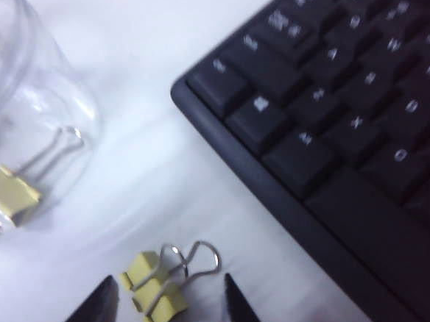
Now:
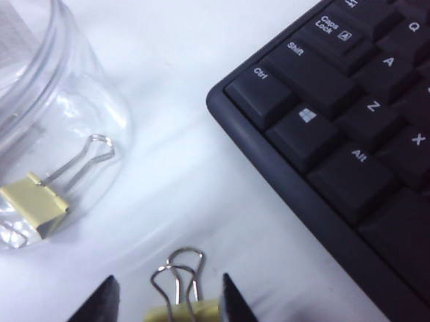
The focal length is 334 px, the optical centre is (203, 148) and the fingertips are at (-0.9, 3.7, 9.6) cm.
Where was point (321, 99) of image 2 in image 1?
[273, 88]
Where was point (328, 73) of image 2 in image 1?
[279, 64]
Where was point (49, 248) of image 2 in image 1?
[23, 236]
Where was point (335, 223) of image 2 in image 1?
[286, 199]
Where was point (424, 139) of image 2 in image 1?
[361, 121]
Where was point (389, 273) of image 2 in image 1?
[331, 239]
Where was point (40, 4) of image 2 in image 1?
[5, 3]
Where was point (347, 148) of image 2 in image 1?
[296, 132]
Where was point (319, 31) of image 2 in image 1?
[271, 26]
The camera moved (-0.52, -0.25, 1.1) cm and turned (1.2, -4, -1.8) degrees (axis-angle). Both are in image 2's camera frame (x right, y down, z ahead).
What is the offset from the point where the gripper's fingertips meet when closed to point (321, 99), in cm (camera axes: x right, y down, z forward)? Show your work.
Match in image 1: (273, 88)
Lens distortion: small
Without the rotation = (273, 88) rotated by (-1.2, 4, 1.8) degrees = (299, 97)
Disparity in x = 299 - 321 = -22 px
Pixels from centre = 299 - 203 = 96 px
Depth = (focal length * move right - pixels from centre * move ahead) / disparity = (334 * (-0.52) - 96 * 1.1) / (-22) = (-173.68 - 105.6) / (-22) = -279.28 / (-22) = 12.7 cm
Right of the camera = (x - centre x) * depth / focal length = (321 - 203) * 12.7 / 334 = 4.5 cm
Down from the camera = (y - centre y) * depth / focal length = (99 - 148) * 12.7 / 334 = -1.9 cm
From the fingertips = (right, down, depth) - fingertips = (4.5, -1.9, 12.7) - (-0.9, 3.7, 9.6) = (5.4, -5.6, 3.1) cm
Would closing now pinch that exact spot? no
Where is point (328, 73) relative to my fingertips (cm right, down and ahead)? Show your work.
Match in image 1: (279, 64)
Lens distortion: small
Without the rotation = (279, 64) rotated by (-1.2, 4, 1.8) degrees = (306, 73)
Disparity in x = 306 - 328 = -22 px
Pixels from centre = 306 - 203 = 103 px
Depth = (focal length * move right - pixels from centre * move ahead) / disparity = (334 * (-0.52) - 103 * 1.1) / (-22) = (-173.68 - 113.3) / (-22) = -286.98 / (-22) = 13.0 cm
Right of the camera = (x - centre x) * depth / focal length = (328 - 203) * 13.0 / 334 = 4.9 cm
Down from the camera = (y - centre y) * depth / focal length = (73 - 148) * 13.0 / 334 = -2.9 cm
From the fingertips = (right, down, depth) - fingertips = (4.9, -2.9, 13.0) - (-0.9, 3.7, 9.6) = (5.8, -6.6, 3.4) cm
Would closing now pinch that exact spot? no
